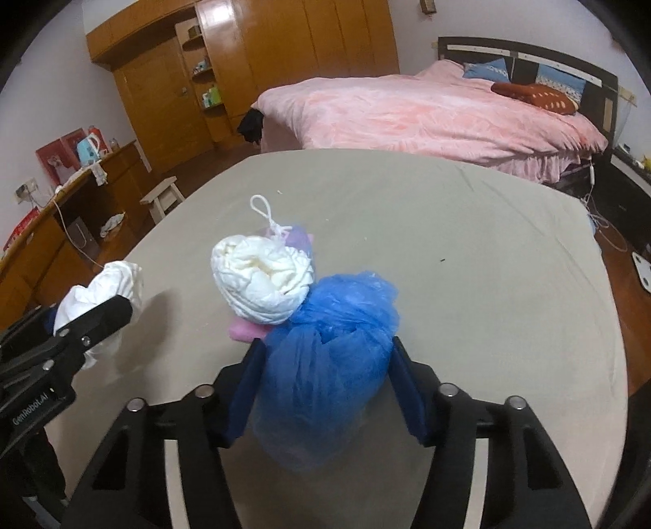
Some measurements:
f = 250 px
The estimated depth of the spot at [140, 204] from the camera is 1335 millimetres.
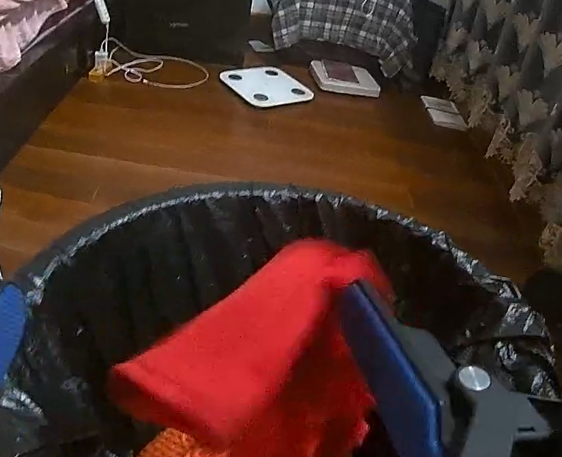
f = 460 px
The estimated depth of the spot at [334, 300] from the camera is 125 millimetres.
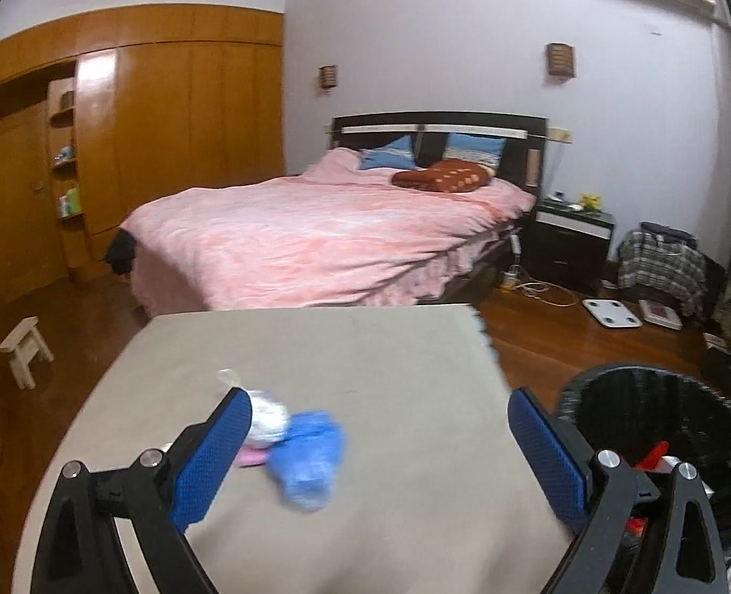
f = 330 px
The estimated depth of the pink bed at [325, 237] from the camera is 850 millimetres.
